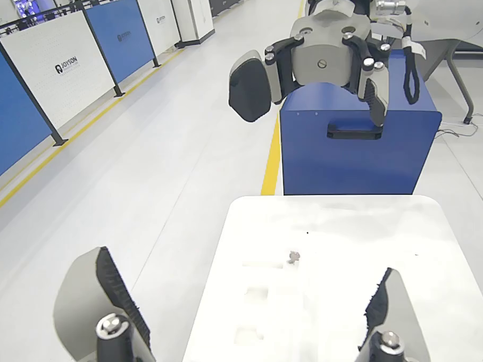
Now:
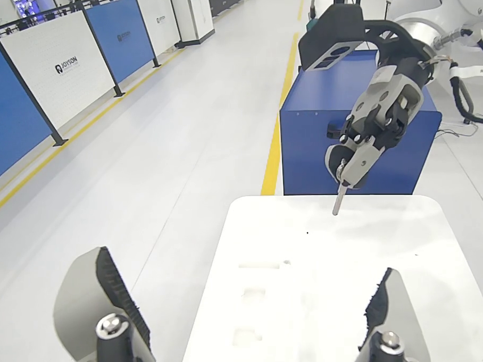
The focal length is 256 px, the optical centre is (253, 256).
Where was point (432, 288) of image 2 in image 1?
[432, 288]
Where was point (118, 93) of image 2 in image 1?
[118, 93]
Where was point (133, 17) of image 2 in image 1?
[133, 17]
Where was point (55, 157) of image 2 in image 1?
[55, 157]
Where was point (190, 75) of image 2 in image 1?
[190, 75]
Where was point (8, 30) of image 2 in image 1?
[8, 30]
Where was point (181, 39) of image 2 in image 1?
[181, 39]
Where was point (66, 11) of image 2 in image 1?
[66, 11]
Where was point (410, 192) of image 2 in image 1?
[410, 192]
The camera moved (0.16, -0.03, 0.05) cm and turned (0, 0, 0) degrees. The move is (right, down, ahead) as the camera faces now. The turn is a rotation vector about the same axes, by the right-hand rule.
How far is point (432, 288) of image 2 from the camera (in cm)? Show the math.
In image 1: (432, 288)
Lens distortion: too large to triangulate
Depth by eye ≈ 53.0 cm
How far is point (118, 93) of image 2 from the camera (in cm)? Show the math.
In image 1: (118, 93)
Lens distortion: too large to triangulate
Depth by eye ≈ 364.6 cm
